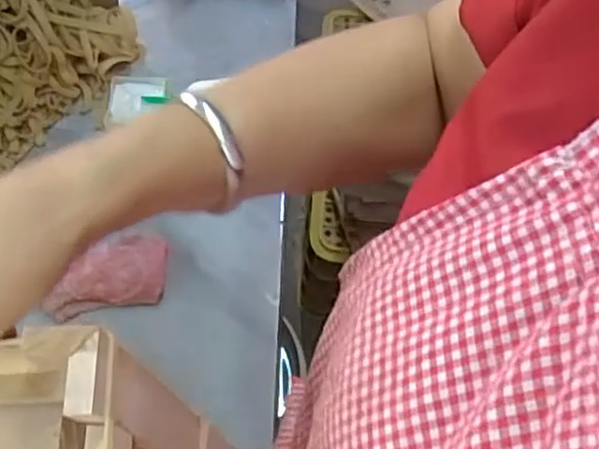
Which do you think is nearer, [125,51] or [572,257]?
[572,257]

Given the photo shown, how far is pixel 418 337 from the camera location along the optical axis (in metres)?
0.196

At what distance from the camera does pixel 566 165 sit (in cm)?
18.0

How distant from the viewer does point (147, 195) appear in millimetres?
269

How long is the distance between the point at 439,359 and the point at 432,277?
0.080ft

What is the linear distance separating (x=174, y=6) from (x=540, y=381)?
2.608 ft

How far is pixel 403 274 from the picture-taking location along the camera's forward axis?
21.1 centimetres

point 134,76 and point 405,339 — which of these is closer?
point 405,339

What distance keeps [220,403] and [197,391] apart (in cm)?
2.5

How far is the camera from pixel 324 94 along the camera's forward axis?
31.7 centimetres

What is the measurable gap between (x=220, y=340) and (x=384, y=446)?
1.660 feet

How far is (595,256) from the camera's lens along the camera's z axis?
166 millimetres

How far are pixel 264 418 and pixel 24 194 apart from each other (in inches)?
18.62

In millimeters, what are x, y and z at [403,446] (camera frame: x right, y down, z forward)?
(26, 58, 190)

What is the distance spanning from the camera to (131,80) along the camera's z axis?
2.585 feet

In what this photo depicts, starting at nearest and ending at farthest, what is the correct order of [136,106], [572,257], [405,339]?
[572,257] → [405,339] → [136,106]

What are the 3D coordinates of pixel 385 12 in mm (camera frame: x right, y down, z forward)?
(175, -446, 1341)

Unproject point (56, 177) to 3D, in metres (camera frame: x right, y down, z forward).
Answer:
(-0.095, -0.019, 0.245)

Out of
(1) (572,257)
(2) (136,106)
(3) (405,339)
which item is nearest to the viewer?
(1) (572,257)

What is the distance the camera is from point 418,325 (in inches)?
7.80

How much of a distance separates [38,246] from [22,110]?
0.571 m

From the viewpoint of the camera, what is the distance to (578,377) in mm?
157

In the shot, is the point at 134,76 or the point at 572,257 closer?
the point at 572,257
